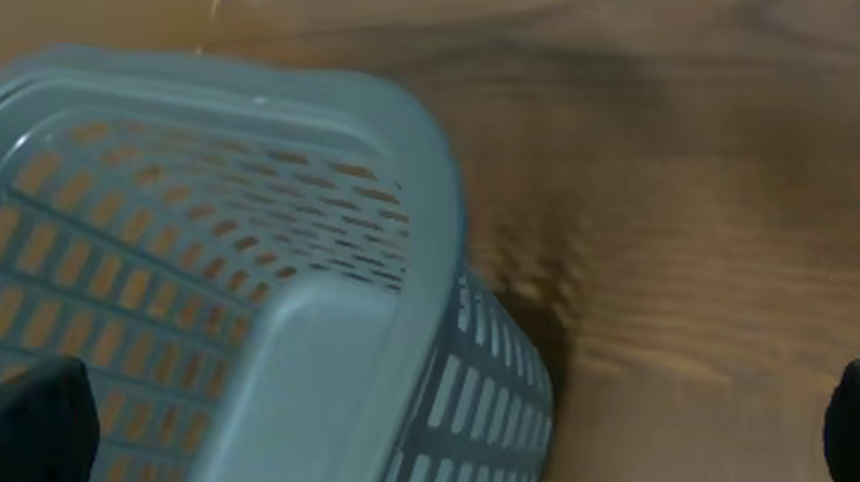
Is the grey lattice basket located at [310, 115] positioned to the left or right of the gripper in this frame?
Left, that's it.
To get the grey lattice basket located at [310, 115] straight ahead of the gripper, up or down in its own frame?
Move the gripper down.
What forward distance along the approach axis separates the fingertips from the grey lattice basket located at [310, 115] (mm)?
189 mm or so.
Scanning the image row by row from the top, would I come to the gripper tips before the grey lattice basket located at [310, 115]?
No.
